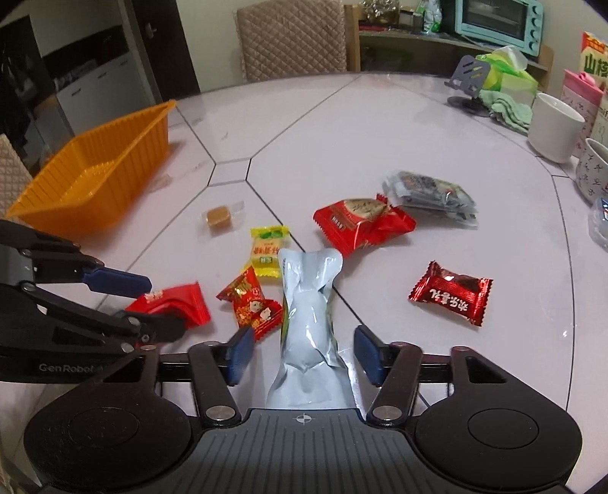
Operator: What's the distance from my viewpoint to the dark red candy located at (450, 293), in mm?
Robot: It's about 173mm away.
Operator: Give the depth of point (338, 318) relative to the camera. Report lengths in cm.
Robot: That's 18.7cm.
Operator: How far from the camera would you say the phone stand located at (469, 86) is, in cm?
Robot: 34.0cm.
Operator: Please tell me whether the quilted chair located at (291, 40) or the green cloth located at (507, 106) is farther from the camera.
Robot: The quilted chair is the farther one.
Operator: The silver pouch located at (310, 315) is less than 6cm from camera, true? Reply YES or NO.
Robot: NO.
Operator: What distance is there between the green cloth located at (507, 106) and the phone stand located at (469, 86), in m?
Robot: approx 0.073m
